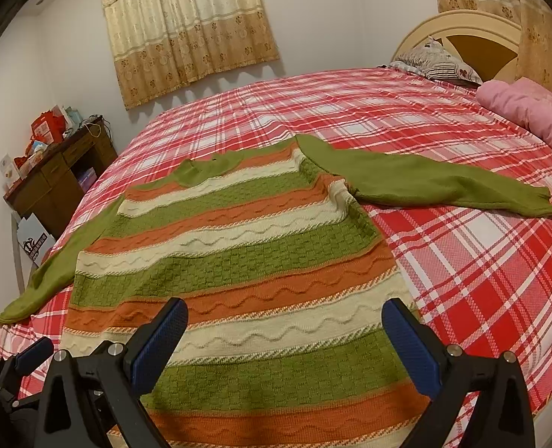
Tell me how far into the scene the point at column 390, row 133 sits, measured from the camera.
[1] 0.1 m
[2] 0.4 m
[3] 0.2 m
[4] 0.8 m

2

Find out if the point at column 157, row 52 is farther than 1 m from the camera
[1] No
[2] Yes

2

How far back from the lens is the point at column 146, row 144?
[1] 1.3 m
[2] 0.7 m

2

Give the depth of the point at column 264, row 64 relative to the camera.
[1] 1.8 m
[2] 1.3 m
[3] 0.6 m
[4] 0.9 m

1

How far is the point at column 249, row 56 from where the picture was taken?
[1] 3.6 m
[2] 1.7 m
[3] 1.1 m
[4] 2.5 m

2

